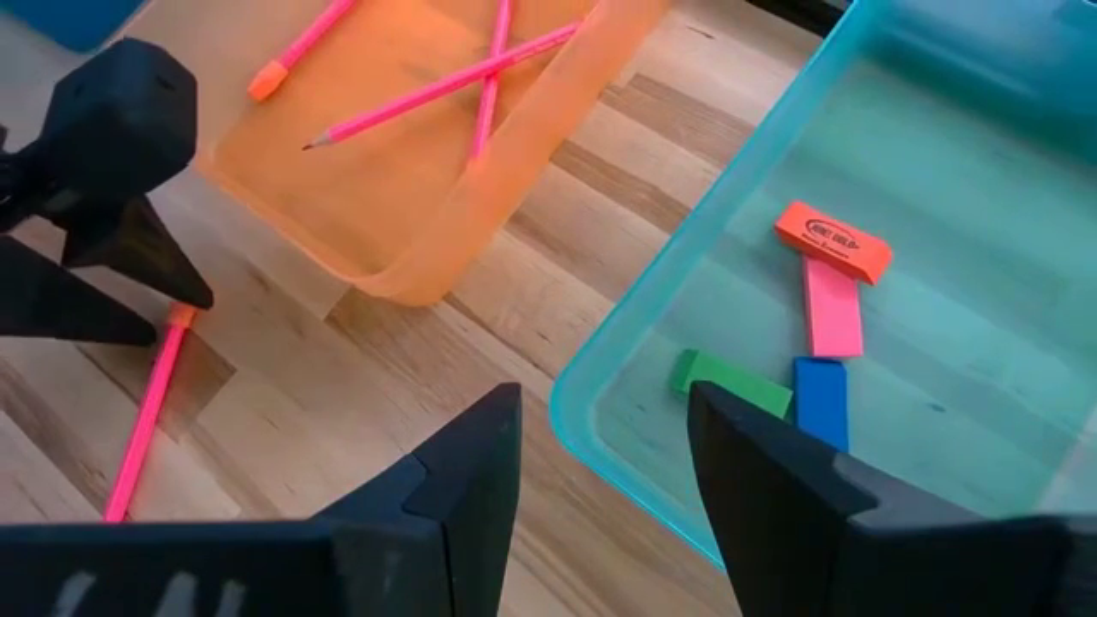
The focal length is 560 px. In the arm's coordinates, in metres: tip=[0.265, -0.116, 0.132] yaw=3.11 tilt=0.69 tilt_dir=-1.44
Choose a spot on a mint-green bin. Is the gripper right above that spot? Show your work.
Mint-green bin: at (960, 172)
Going straight down, the gripper lands at: (627, 453)
Offset right in the picture ≈ 0.164 m
Offset up in the picture ≈ 0.130 m
Picture right, in the arm's axes = (cos(yaw), sin(yaw)) = (cos(3.11), sin(3.11)) = (-1.000, 0.032)
Picture up, in the arm's axes = (-sin(yaw), cos(yaw)) = (-0.032, -1.000)
Move = offset right × picture right + offset up × picture up = 0.164 × (-1.000, 0.032) + 0.130 × (-0.032, -1.000) = (-0.168, -0.125) m
Goal = tip + move = (0.265, -0.116) + (-0.168, -0.125) = (0.097, -0.241) m
Distance to move = √((-0.168)² + (-0.125)²) = 0.209 m
Lined up (within 0.02 m)? 0.209 ≥ 0.02, so no
